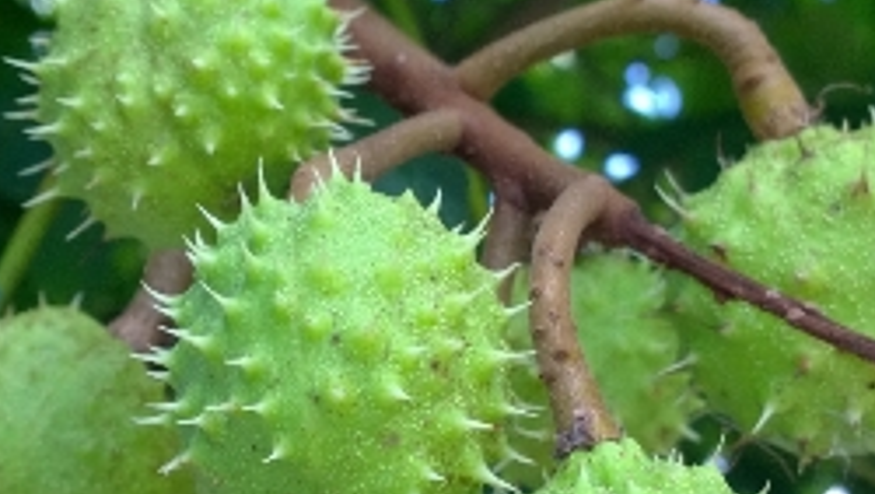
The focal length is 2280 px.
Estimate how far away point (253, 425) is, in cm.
27.3
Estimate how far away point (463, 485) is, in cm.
28.1
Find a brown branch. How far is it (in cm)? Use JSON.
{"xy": [656, 19], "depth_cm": 32.8}
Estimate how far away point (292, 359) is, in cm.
27.2
